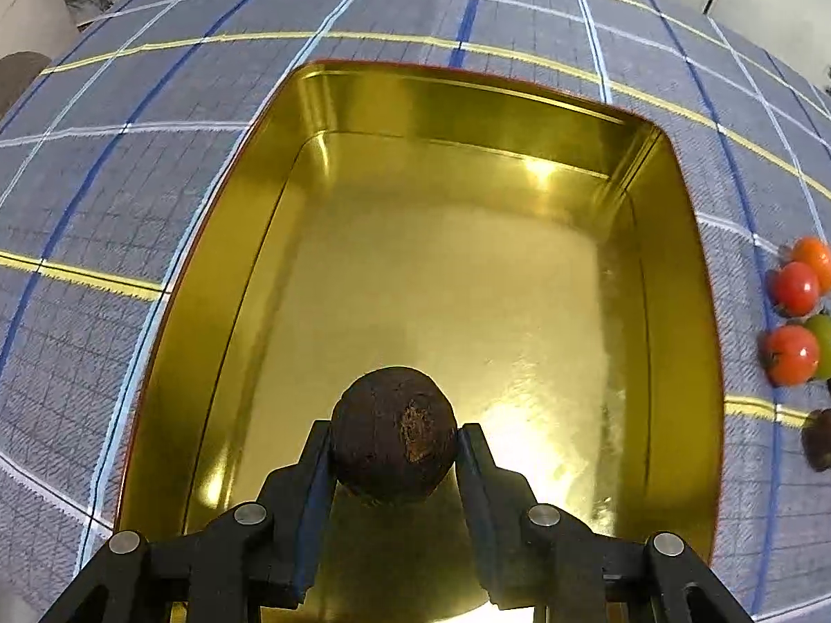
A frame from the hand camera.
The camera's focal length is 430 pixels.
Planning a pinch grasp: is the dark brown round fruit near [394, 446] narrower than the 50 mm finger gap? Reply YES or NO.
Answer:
YES.
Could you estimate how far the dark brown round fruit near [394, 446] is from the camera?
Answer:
102 mm.
